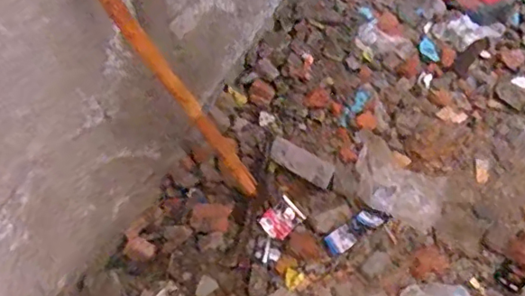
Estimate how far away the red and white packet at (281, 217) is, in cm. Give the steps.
Endpoints: (266, 233), (296, 205)
True size ≈ 12.1 cm
Size in pixels = sqrt((296 - 266)^2 + (233 - 205)^2) = 41 px
Focal length ≈ 550 px
Depth = focal length * true size / size in pixels = 550 * 12.1 / 41 = 162.3 cm
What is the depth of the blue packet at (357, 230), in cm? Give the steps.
Endpoints: (328, 252), (384, 213)
True size ≈ 19.6 cm
Size in pixels = sqrt((384 - 328)^2 + (252 - 213)^2) = 68 px
Depth = focal length * true size / size in pixels = 550 * 19.6 / 68 = 158.5 cm
